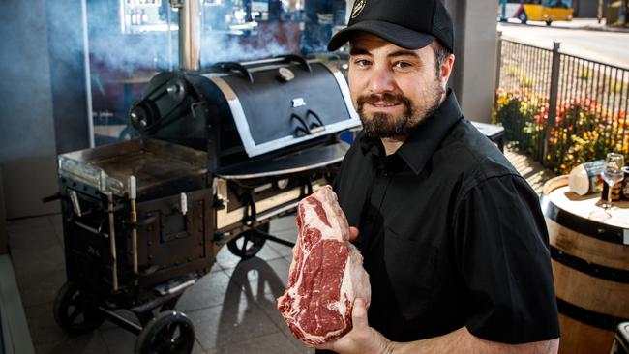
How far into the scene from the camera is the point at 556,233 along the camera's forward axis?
12.5 feet

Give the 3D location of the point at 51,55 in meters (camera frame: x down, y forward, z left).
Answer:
(-1.38, 7.44, 2.99)

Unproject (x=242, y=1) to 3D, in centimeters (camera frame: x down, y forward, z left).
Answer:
(-224, 832, 92)

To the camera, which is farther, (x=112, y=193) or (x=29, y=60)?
(x=29, y=60)

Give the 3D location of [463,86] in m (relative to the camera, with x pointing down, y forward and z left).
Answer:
(-1.13, 8.16, -1.85)

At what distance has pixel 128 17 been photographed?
774 cm

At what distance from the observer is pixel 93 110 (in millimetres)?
8008

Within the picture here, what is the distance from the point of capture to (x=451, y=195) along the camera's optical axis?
6.33 feet

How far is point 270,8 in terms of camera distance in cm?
859

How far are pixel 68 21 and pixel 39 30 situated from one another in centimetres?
41

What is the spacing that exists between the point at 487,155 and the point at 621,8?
10.3 ft

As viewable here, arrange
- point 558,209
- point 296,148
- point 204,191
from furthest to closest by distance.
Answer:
1. point 296,148
2. point 204,191
3. point 558,209

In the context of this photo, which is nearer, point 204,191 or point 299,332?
point 299,332

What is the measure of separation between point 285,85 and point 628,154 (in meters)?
3.29

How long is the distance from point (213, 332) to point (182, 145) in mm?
1496

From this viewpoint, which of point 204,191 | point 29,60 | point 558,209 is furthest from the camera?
point 29,60

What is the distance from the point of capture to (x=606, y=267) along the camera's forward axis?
3621 mm

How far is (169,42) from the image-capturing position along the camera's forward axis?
8219 mm

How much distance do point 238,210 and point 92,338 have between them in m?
1.51

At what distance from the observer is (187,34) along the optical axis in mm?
5477

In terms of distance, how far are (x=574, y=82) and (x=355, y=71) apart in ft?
18.8

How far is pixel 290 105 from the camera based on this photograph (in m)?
5.20

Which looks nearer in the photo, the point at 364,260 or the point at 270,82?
the point at 364,260
